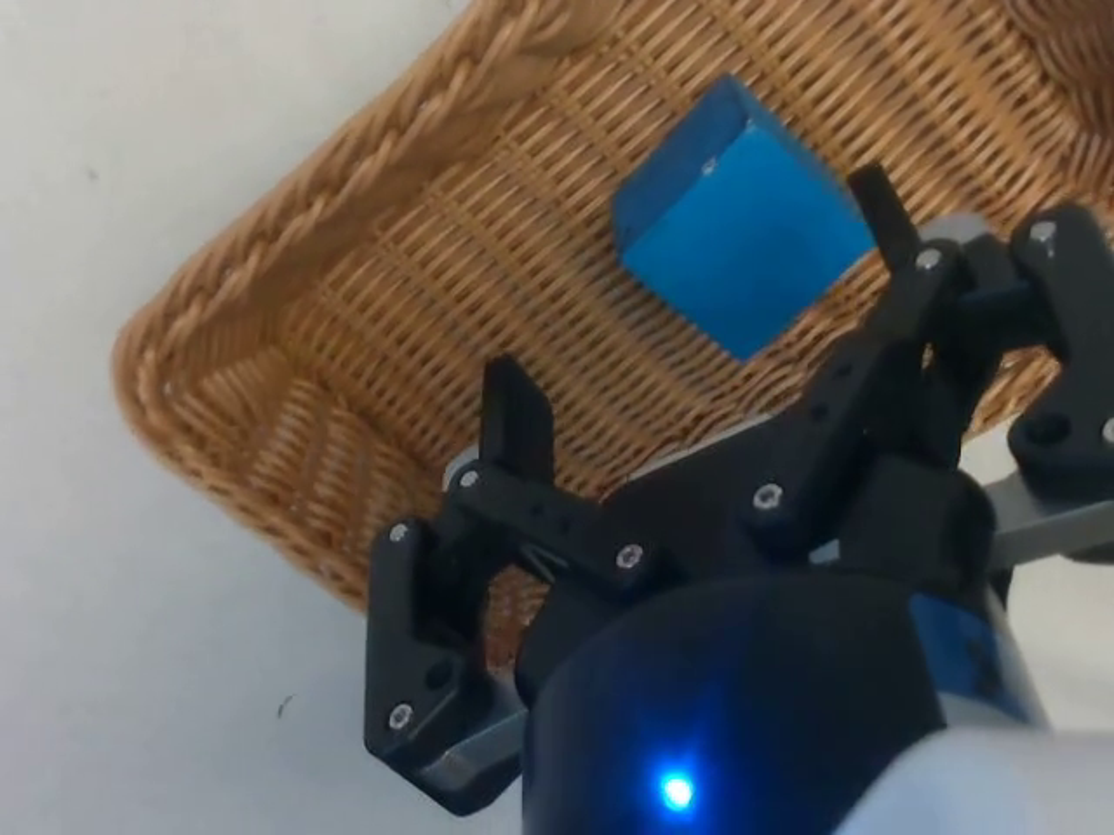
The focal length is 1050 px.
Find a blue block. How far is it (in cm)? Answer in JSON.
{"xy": [737, 225], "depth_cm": 27.9}
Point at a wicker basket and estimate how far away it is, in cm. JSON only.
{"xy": [300, 373], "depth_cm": 36.0}
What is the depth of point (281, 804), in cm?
51.2
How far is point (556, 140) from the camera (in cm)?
32.2
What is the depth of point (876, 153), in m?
0.326
